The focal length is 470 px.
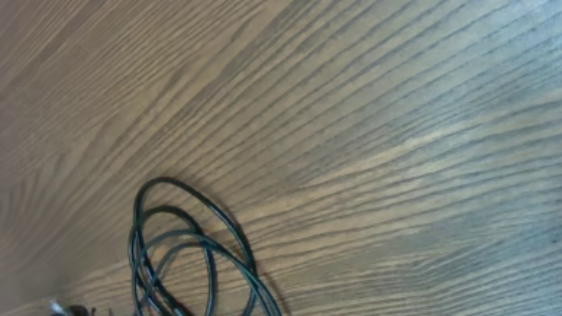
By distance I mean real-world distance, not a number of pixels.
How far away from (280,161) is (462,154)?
0.421ft

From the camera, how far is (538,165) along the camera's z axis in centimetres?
23.8

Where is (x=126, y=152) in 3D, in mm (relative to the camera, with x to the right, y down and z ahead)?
(-132, -4, 427)

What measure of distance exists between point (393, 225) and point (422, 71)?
0.322 feet

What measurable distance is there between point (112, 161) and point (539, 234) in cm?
35.4

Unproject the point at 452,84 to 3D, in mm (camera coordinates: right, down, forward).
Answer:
(97, -42, 256)

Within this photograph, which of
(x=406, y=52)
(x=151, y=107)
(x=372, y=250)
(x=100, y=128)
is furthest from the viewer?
(x=100, y=128)

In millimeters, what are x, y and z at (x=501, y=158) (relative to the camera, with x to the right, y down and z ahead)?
(123, 0, 248)

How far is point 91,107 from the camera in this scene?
44.2cm

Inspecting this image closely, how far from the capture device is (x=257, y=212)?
0.356m

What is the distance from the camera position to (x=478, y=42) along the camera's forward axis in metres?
0.244

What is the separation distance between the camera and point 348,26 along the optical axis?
11.26 inches

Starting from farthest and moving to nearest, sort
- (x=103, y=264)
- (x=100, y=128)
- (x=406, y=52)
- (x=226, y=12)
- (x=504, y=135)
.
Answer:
(x=103, y=264), (x=100, y=128), (x=226, y=12), (x=406, y=52), (x=504, y=135)

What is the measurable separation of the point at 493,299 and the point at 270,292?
0.167m

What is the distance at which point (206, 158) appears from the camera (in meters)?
0.375

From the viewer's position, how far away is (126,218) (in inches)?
17.53

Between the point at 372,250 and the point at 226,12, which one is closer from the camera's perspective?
the point at 372,250

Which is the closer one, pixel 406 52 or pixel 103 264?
pixel 406 52

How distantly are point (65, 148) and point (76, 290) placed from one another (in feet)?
0.503

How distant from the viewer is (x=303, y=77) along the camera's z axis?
0.311 m

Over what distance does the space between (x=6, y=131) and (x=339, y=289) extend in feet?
1.324

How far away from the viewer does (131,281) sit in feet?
1.513
